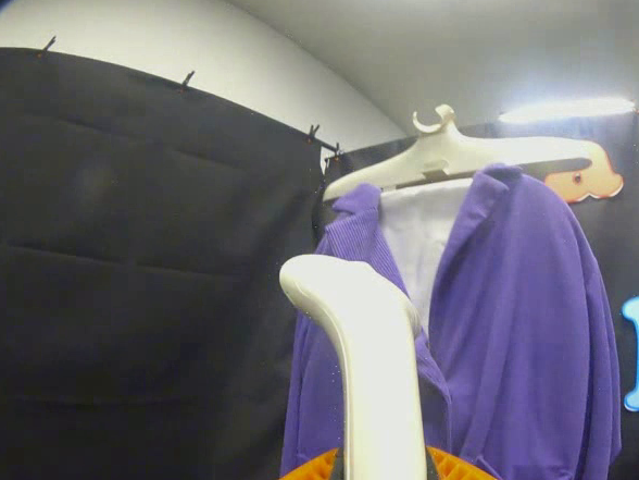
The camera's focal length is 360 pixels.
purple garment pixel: (524,347)
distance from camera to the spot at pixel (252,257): 106.8 cm
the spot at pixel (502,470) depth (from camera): 22.1 cm
